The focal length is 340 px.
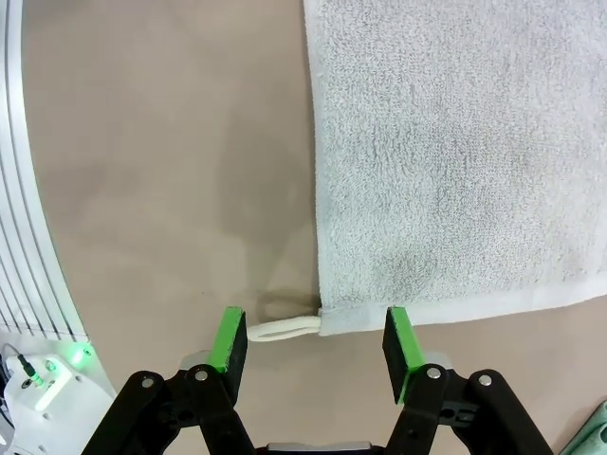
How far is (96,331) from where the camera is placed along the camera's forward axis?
180mm

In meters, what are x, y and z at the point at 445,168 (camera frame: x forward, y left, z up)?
(0.144, -0.062, 0.029)

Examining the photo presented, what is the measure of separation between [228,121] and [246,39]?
0.118ft

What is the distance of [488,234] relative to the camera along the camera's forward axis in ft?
0.510

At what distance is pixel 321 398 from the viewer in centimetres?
19.6

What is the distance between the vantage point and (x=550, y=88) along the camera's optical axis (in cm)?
12.7

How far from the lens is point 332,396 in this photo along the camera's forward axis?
19.6 cm

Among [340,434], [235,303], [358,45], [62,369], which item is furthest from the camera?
[62,369]

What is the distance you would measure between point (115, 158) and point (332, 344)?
0.477ft

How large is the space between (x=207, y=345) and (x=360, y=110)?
145mm

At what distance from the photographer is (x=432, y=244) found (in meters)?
0.157

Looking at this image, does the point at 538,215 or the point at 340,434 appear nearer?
the point at 538,215

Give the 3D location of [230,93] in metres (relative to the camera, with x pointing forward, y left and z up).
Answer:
(0.133, 0.031, 0.058)

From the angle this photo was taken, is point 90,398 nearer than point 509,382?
No

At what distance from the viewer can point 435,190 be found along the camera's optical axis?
0.148 meters

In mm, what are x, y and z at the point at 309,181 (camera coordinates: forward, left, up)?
(147, -2, 22)

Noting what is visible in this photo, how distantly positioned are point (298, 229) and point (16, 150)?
34.2 cm

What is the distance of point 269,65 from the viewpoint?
128 mm

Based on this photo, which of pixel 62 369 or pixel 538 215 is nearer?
pixel 538 215

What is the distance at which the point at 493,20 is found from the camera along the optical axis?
117 millimetres

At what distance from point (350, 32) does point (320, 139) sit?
47 millimetres

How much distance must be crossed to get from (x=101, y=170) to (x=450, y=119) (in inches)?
6.40

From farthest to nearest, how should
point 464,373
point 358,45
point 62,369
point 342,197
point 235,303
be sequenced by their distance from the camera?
point 62,369, point 464,373, point 235,303, point 342,197, point 358,45
